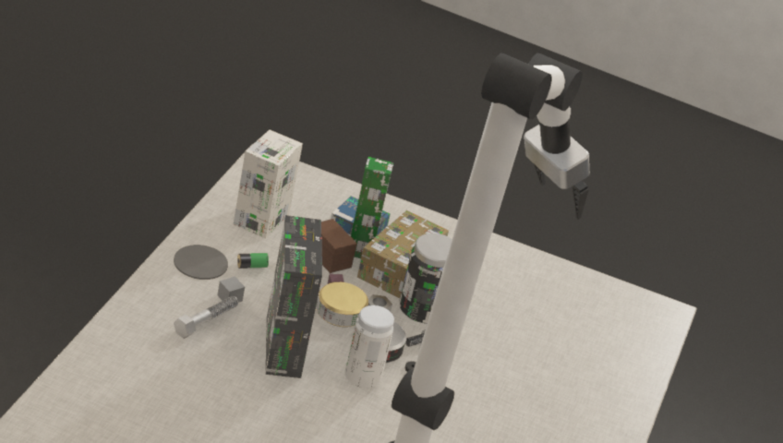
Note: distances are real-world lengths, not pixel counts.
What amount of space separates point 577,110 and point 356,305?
2503 mm

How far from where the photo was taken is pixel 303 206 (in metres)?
3.06

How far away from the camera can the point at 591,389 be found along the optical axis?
109.81 inches

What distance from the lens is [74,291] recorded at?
400.2cm

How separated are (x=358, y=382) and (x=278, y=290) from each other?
201mm

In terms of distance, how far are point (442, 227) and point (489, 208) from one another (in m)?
0.72

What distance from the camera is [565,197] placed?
187.03 inches

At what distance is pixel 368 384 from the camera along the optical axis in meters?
2.67

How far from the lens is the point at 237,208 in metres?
2.95

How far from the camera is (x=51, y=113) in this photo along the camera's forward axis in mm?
4604

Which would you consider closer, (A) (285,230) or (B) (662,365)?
(A) (285,230)

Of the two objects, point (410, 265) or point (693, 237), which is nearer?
point (410, 265)

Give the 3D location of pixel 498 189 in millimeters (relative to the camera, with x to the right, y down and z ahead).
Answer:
(143, -43, 2247)

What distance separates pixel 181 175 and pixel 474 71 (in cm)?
117.6

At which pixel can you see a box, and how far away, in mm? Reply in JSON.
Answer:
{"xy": [267, 184], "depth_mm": 2901}

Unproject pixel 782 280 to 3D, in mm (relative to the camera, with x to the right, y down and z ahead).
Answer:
(1078, 162, 4613)

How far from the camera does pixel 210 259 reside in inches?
113.19

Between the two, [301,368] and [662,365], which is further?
[662,365]
